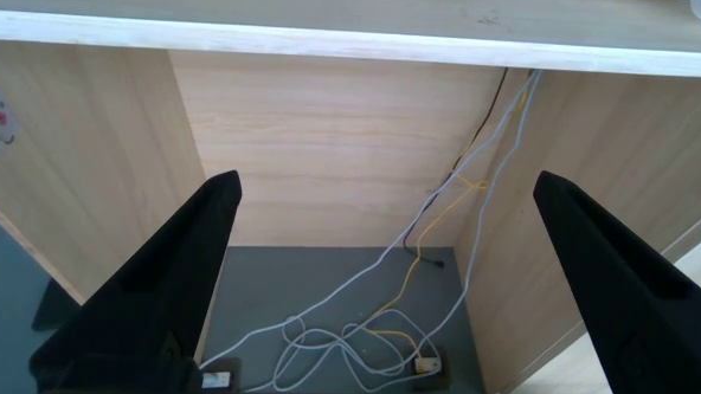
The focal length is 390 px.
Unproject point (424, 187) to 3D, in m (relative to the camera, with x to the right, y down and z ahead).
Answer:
(0.210, -0.025, 1.105)

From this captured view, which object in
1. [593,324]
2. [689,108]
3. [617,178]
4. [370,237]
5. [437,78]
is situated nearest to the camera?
[593,324]

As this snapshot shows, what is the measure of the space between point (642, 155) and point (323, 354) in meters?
0.878

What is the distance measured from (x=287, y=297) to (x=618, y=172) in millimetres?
907

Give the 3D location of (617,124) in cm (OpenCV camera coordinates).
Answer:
(42.6, -11.5, 61.9)

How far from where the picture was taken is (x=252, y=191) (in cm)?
110.8

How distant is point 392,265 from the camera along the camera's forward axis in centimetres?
126.7

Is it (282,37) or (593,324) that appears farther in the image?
(282,37)

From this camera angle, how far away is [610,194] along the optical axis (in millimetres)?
633

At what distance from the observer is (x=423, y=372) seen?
107.3cm

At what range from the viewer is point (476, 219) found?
3.717 feet

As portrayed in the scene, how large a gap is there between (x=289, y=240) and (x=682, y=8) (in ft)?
3.670

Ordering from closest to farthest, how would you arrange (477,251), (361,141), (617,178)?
1. (617,178)
2. (361,141)
3. (477,251)

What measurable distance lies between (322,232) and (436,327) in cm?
44.2

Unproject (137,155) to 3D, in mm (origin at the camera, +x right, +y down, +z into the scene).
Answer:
(-358, -70, 685)

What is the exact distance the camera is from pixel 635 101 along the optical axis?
1.928 feet

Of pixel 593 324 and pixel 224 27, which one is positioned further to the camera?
pixel 224 27

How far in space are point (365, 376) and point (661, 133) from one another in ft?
2.855

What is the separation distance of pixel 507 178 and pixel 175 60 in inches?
30.98

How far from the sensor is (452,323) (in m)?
1.160

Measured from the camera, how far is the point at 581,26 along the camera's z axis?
0.889 feet

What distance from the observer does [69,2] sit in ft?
0.731

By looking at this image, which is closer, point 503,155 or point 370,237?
point 503,155
